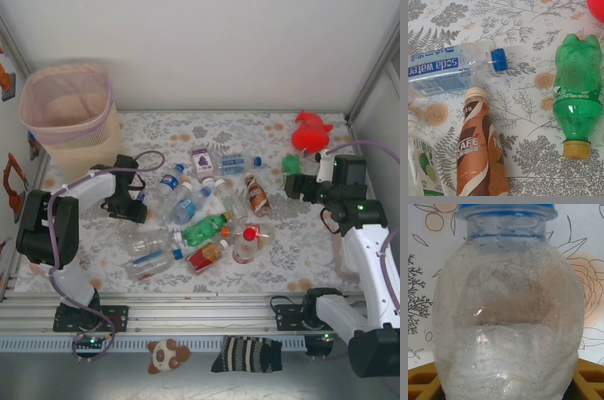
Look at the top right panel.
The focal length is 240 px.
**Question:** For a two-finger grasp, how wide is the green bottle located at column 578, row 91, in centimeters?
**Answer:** Something like 5.2 centimeters.

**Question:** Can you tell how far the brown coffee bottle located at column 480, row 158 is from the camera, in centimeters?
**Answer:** The depth is 27.5 centimeters.

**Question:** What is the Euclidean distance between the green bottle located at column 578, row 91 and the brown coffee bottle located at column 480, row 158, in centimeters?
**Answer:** About 13.6 centimeters apart.

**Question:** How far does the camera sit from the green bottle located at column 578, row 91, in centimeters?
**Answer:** The green bottle located at column 578, row 91 sits about 27.8 centimeters away.

